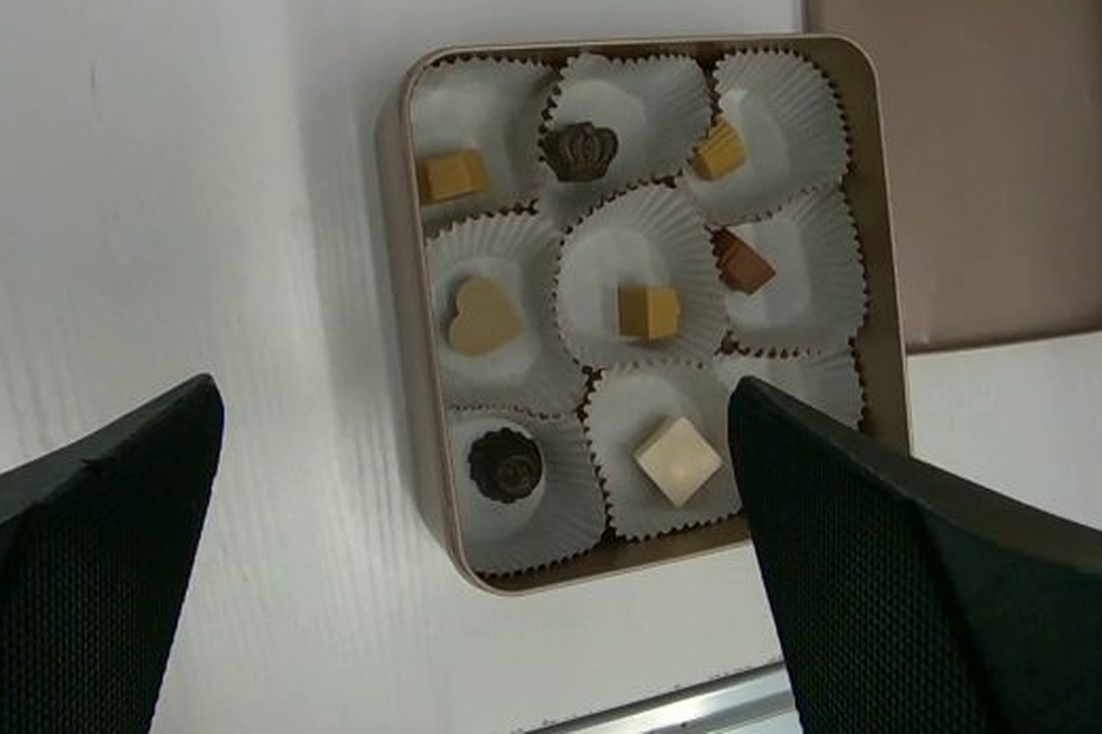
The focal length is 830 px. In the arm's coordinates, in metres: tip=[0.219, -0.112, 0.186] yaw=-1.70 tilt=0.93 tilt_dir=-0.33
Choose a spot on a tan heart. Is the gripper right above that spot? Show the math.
Tan heart: pixel (487, 324)
Going straight down, the gripper lands at: (360, 360)
Offset right in the picture ≈ 0.046 m
Offset up in the picture ≈ 0.014 m
Picture right, in the arm's axes = (cos(yaw), sin(yaw)) = (cos(-1.70), sin(-1.70)) = (-0.129, -0.992)
Picture up, in the arm's axes = (-sin(yaw), cos(yaw)) = (0.992, -0.129)
Move = offset right × picture right + offset up × picture up = 0.046 × (-0.129, -0.992) + 0.014 × (0.992, -0.129) = (0.008, -0.047) m
Goal = tip + move = (0.219, -0.112) + (0.008, -0.047) = (0.227, -0.159) m
Distance to move = √(0.008² + (-0.047)²) = 0.048 m
Lined up (within 0.02 m)? 0.048 ≥ 0.02, so no
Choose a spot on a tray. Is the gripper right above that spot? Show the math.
Tray: pixel (1005, 49)
Going straight down, the gripper lands at: (360, 360)
Offset right in the picture ≈ 0.305 m
Offset up in the picture ≈ 0.145 m
Picture right, in the arm's axes = (cos(yaw), sin(yaw)) = (cos(-1.70), sin(-1.70)) = (-0.129, -0.992)
Picture up, in the arm's axes = (-sin(yaw), cos(yaw)) = (0.992, -0.129)
Move = offset right × picture right + offset up × picture up = 0.305 × (-0.129, -0.992) + 0.145 × (0.992, -0.129) = (0.104, -0.321) m
Goal = tip + move = (0.219, -0.112) + (0.104, -0.321) = (0.323, -0.433) m
Distance to move = √(0.104² + (-0.321)²) = 0.337 m
Lined up (within 0.02 m)? 0.337 ≥ 0.02, so no
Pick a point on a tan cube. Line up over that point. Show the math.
Tan cube: pixel (648, 309)
Going straight down, the gripper lands at: (360, 360)
Offset right in the picture ≈ 0.106 m
Offset up in the picture ≈ 0.019 m
Picture right, in the arm's axes = (cos(yaw), sin(yaw)) = (cos(-1.70), sin(-1.70)) = (-0.129, -0.992)
Picture up, in the arm's axes = (-sin(yaw), cos(yaw)) = (0.992, -0.129)
Move = offset right × picture right + offset up × picture up = 0.106 × (-0.129, -0.992) + 0.019 × (0.992, -0.129) = (0.005, -0.108) m
Goal = tip + move = (0.219, -0.112) + (0.005, -0.108) = (0.224, -0.220) m
Distance to move = √(0.005² + (-0.108)²) = 0.108 m
Lined up before moving (within 0.02 m)? 0.108 ≥ 0.02, so no
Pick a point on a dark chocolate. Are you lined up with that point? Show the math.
Dark chocolate: pixel (506, 457)
Going straight down, the gripper lands at: (360, 360)
Offset right in the picture ≈ 0.054 m
Offset up in the picture ≈ -0.037 m
Picture right, in the arm's axes = (cos(yaw), sin(yaw)) = (cos(-1.70), sin(-1.70)) = (-0.129, -0.992)
Picture up, in the arm's axes = (-sin(yaw), cos(yaw)) = (0.992, -0.129)
Move = offset right × picture right + offset up × picture up = 0.054 × (-0.129, -0.992) + (-0.037) × (0.992, -0.129) = (-0.044, -0.049) m
Goal = tip + move = (0.219, -0.112) + (-0.044, -0.049) = (0.175, -0.161) m
Distance to move = √((-0.044)² + (-0.049)²) = 0.066 m
Lined up (within 0.02 m)? 0.066 ≥ 0.02, so no
